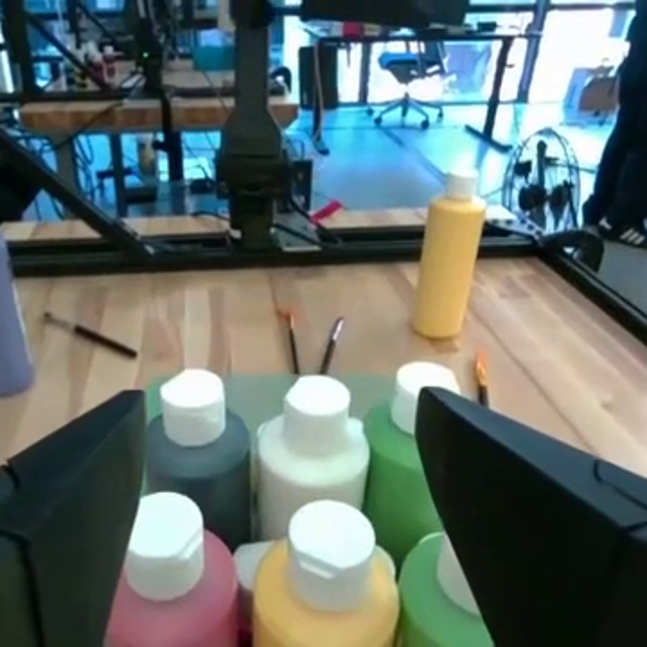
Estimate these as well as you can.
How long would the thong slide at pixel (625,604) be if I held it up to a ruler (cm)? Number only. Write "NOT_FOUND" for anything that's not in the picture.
NOT_FOUND
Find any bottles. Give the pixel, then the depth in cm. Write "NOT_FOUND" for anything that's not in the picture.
(315,452), 24.4 cm
